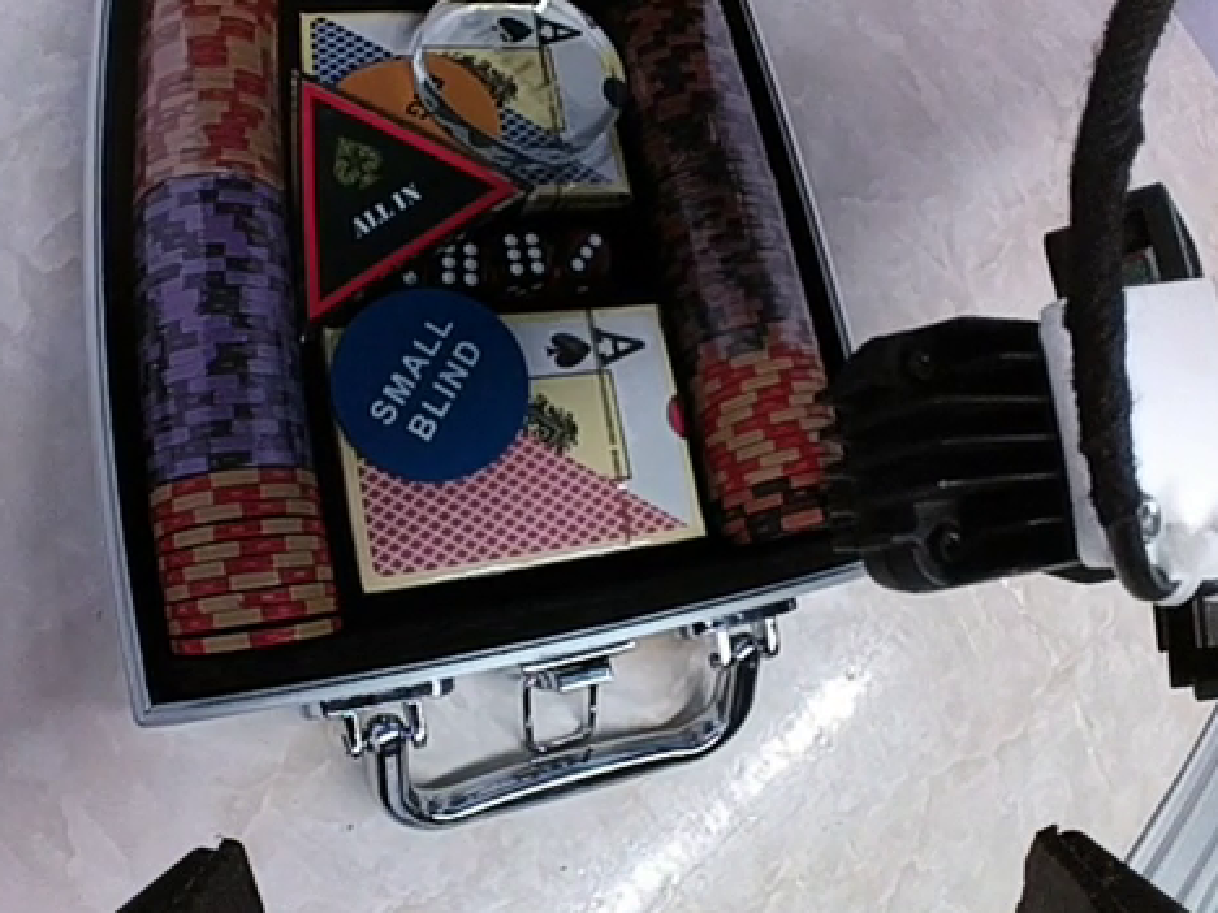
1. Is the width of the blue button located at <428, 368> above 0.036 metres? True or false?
true
